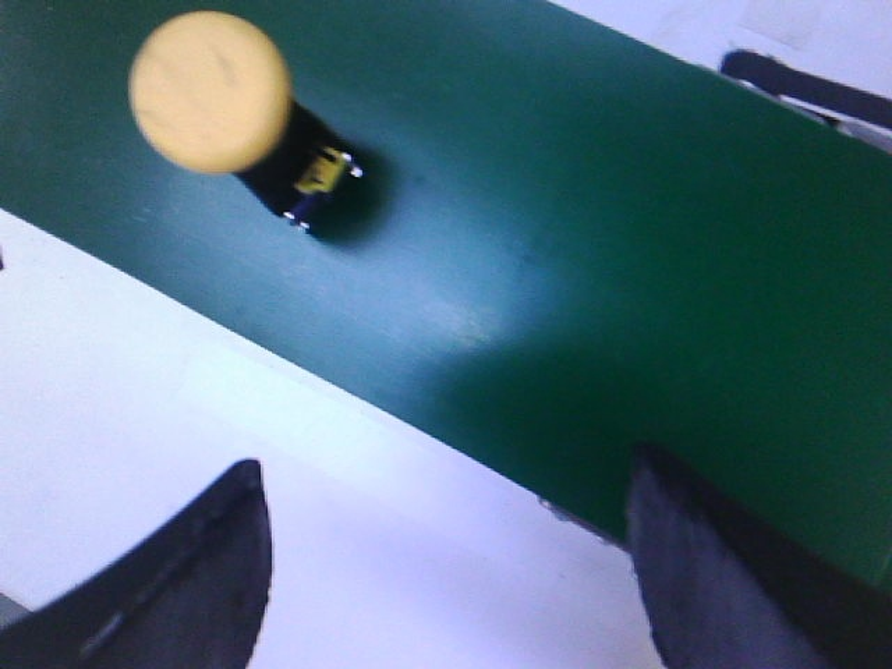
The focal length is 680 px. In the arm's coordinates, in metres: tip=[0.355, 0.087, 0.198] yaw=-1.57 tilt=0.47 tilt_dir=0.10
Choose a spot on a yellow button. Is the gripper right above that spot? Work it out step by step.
Yellow button: at (209, 77)
Spot straight below the gripper: (472, 452)
Gap right in the image: about -0.036 m
Gap up in the image: about 0.068 m
Image right, in the arm's axes = (cos(yaw), sin(yaw)) = (cos(-1.57), sin(-1.57)) = (0.001, -1.000)
Image up, in the arm's axes = (-sin(yaw), cos(yaw)) = (1.000, 0.001)
Move = gap right * image right + gap up * image up = -0.036 * (0.001, -1.000) + 0.068 * (1.000, 0.001) = (0.068, 0.036) m
Goal = tip + move = (0.355, 0.087) + (0.068, 0.036) = (0.423, 0.123) m
Length of the move = sqrt(0.068^2 + 0.036^2) = 0.077 m
Lined up (within 0.02 m)? 0.077 >= 0.02, so no
